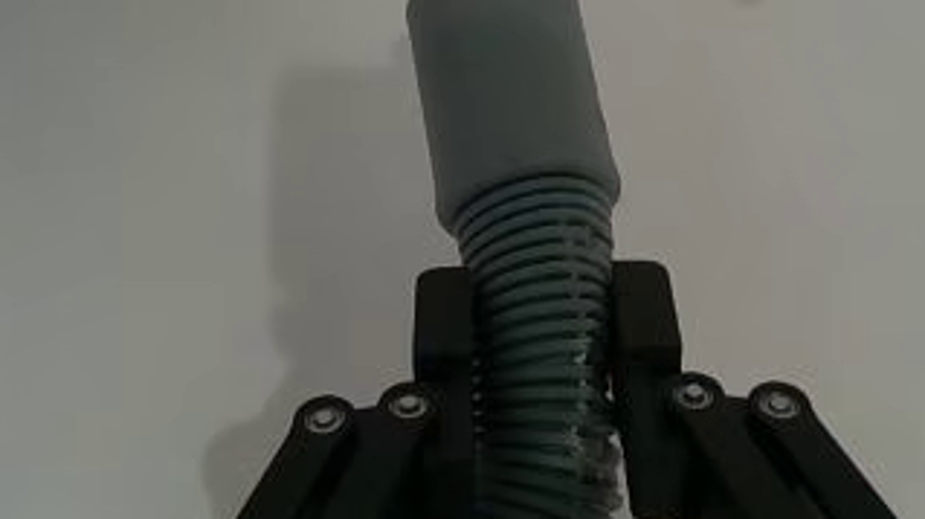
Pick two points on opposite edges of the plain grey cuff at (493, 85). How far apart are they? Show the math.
Physical size ≈ 2.8 cm
Edges: (419, 97), (593, 70)
Size in the image = sqrt((593 - 419)^2 + (97 - 70)^2) = 176 px
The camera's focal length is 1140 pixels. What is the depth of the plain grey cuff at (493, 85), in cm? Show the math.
Distance = focal length * physical size / size in the image = 1140 * 2.8 / 176 = 18.1 cm
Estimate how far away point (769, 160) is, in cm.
23.3
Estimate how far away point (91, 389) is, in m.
0.209
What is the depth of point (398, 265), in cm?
22.1
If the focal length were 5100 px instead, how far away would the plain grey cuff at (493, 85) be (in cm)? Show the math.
Distance = focal length * physical size / size in the image = 5100 * 2.8 / 176 = 81.1 cm
